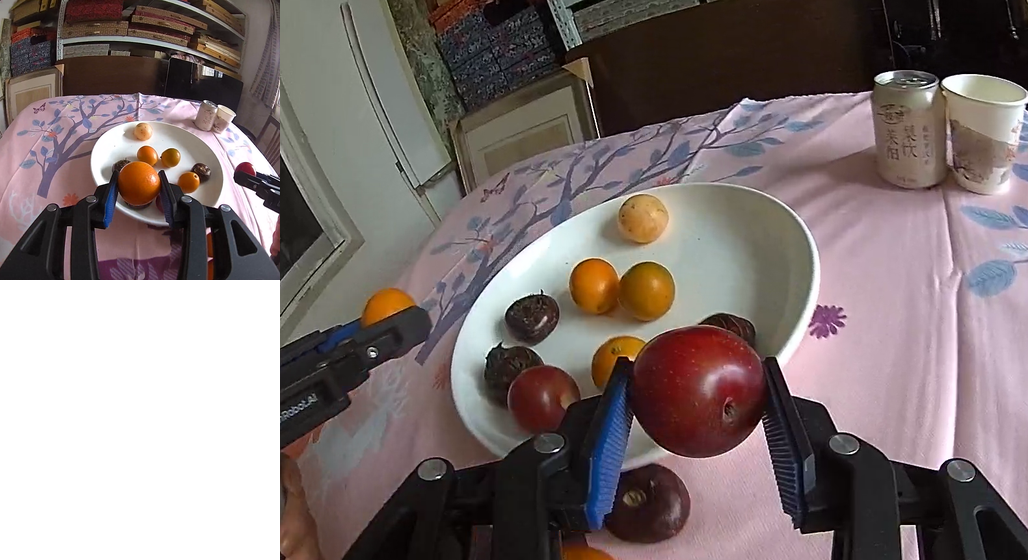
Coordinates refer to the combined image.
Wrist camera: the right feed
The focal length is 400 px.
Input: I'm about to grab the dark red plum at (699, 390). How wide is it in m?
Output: 0.037 meters
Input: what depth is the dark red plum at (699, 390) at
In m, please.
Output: 0.097 meters
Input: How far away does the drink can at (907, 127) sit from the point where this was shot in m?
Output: 0.264 meters
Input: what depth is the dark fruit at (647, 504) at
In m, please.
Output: 0.154 meters
